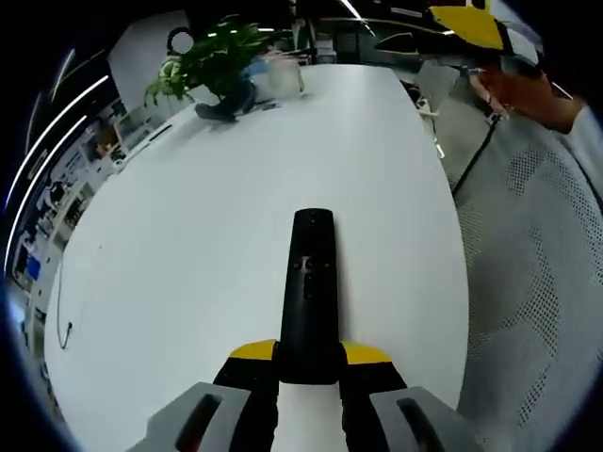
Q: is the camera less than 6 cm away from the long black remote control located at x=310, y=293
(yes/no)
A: no
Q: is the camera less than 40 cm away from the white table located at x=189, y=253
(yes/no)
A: yes
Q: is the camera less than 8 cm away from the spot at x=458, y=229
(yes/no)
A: no
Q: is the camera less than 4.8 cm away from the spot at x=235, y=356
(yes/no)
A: no
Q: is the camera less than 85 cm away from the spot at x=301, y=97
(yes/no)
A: yes
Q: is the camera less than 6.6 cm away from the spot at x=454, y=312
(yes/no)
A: no
